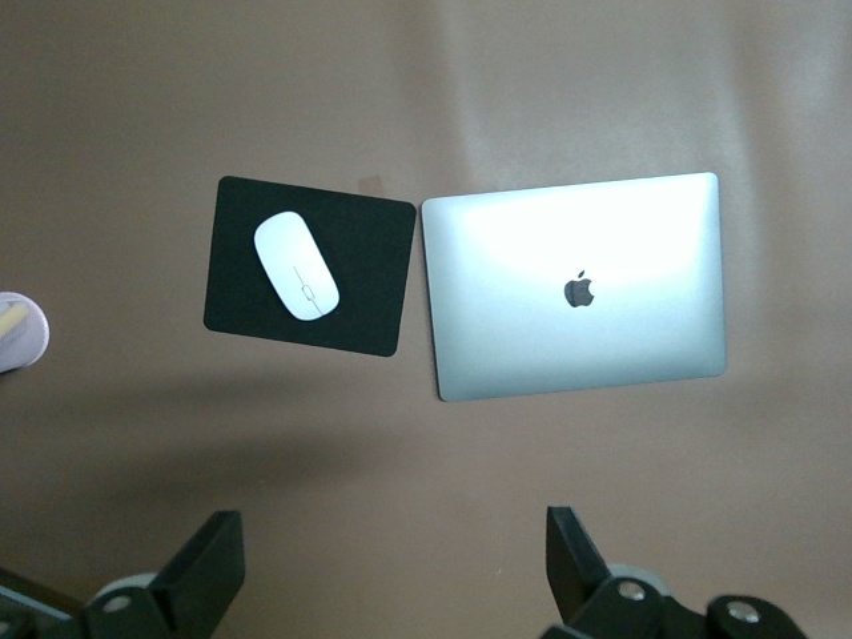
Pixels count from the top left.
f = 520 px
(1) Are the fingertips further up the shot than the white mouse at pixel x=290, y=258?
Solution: no
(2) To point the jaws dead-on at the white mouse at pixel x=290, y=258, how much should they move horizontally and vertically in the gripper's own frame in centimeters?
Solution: 13 to the left / 10 up
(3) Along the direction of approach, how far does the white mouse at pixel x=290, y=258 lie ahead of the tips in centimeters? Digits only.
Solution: 36
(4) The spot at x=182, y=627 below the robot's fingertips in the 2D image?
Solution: yes
